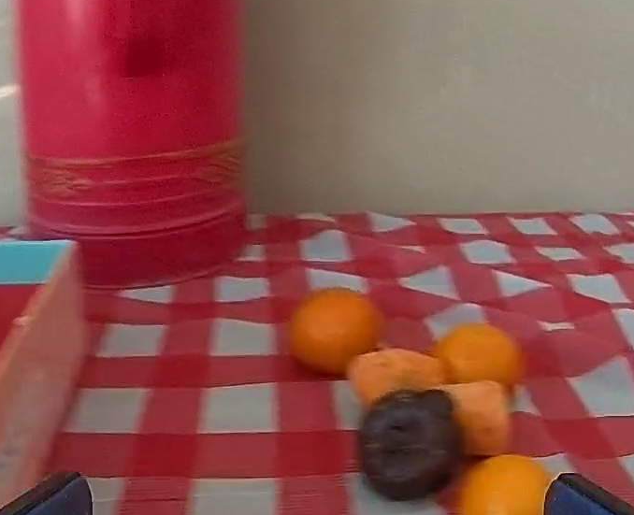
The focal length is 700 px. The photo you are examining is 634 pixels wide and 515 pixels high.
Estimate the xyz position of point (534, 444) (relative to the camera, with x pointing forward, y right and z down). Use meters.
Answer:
(0.260, 0.086, 0.073)

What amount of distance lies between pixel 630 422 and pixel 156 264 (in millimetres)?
270

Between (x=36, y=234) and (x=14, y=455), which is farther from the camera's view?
(x=36, y=234)

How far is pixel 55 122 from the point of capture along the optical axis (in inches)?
14.94

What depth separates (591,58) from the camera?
0.541 metres

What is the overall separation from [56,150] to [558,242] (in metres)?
0.342

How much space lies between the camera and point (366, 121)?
544 millimetres

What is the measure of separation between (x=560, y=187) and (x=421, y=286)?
241 millimetres

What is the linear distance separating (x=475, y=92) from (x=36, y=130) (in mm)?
336

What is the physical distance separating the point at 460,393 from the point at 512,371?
0.133 feet

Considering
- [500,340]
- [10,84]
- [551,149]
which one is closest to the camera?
[500,340]

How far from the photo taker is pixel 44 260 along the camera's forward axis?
305 mm

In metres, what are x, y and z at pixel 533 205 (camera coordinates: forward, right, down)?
(0.578, 0.184, -0.046)

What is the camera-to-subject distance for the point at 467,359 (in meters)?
0.273

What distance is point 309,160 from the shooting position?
54.9 cm

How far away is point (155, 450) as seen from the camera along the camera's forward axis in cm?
25.6

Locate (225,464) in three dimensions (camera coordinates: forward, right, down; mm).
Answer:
(250, -34, 76)

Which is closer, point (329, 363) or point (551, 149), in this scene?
point (329, 363)

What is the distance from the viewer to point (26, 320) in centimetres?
22.9

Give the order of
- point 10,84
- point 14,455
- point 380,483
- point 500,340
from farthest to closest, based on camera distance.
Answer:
point 10,84, point 500,340, point 380,483, point 14,455

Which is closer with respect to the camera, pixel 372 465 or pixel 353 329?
pixel 372 465

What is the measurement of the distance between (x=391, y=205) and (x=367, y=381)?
31.4 cm

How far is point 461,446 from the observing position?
0.750 ft
